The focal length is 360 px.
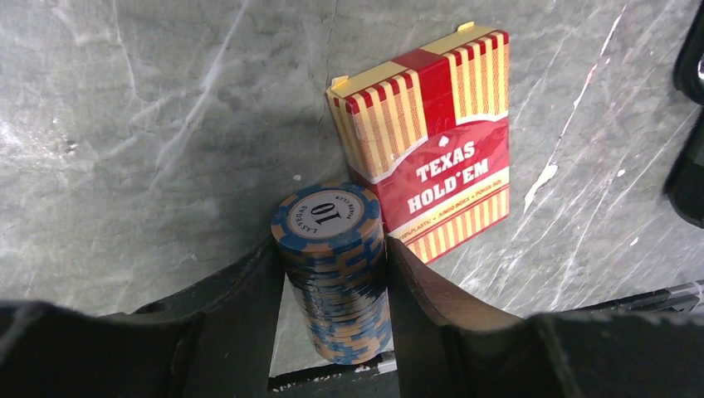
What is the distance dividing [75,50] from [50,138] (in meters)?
0.026

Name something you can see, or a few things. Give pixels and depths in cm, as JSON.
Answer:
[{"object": "worktop", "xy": [124, 125], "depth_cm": 10.8}, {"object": "red card box", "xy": [432, 150], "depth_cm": 13.7}]

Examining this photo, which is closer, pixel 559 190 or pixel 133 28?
pixel 133 28

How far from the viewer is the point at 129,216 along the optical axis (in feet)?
0.398

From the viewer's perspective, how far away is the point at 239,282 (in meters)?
0.093

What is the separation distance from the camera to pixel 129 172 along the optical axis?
4.51 inches

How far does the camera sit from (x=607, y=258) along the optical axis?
0.306 m

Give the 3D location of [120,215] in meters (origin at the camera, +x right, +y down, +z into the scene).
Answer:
(-0.078, 0.005, 0.120)

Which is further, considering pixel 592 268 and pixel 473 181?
pixel 592 268

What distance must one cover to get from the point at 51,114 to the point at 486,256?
0.718 feet

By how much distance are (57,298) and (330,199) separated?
4.01 inches

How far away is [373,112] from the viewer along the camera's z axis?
11.9cm

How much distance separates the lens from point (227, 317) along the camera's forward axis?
0.076 m

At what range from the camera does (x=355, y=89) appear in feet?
0.393

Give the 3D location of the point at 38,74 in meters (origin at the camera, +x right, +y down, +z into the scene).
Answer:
(-0.083, -0.034, 0.094)

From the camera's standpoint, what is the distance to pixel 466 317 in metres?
0.068

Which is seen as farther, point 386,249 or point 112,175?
point 386,249

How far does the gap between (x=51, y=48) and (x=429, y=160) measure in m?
0.120
